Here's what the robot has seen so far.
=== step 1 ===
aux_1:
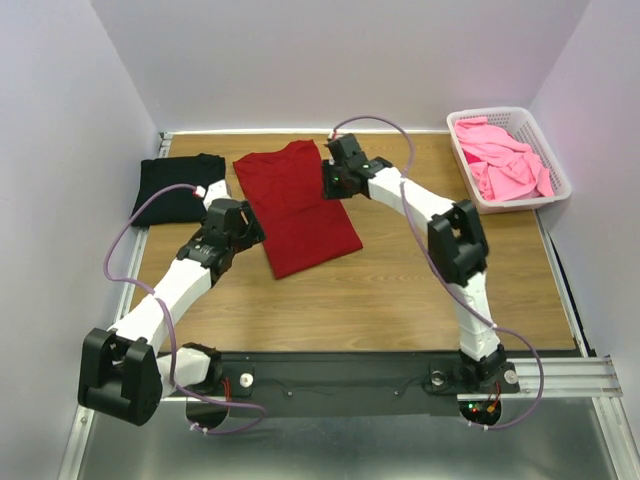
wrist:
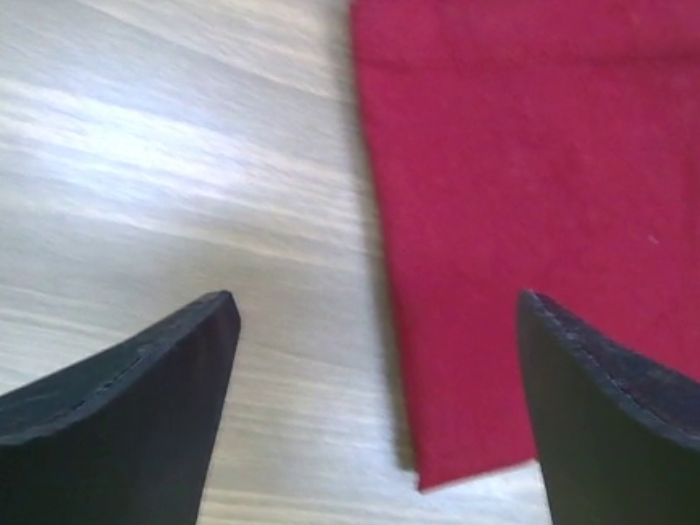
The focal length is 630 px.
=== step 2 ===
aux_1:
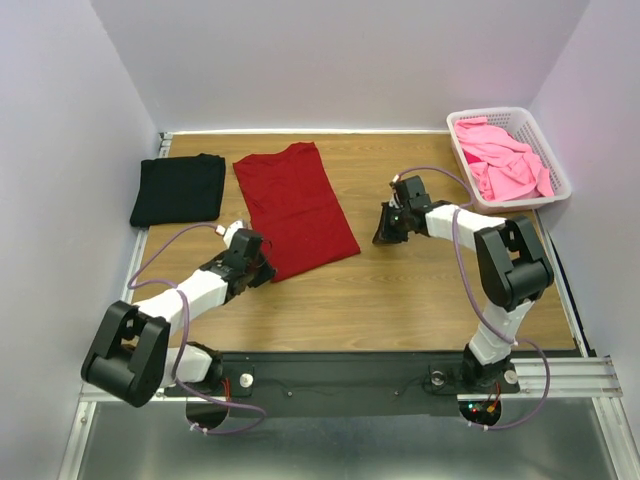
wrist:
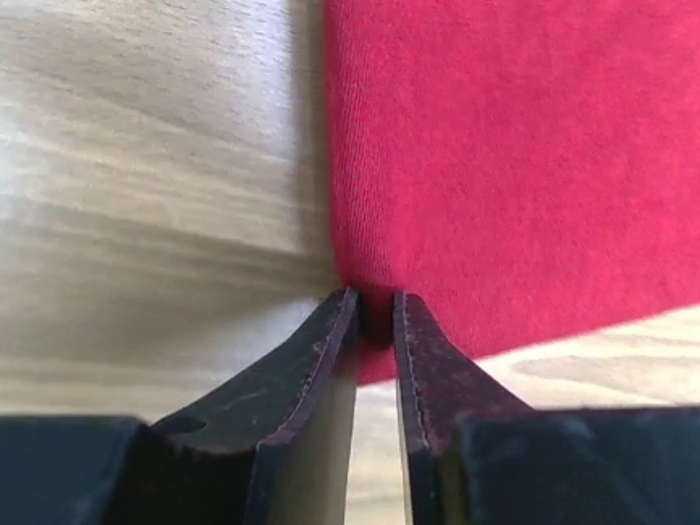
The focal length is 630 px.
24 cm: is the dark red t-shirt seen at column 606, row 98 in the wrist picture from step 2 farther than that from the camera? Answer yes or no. no
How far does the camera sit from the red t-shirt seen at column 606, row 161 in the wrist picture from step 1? Maybe 27.5 cm.
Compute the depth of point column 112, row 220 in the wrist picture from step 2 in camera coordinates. The depth is 13.6 cm.
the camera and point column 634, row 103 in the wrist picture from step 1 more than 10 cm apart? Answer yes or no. yes
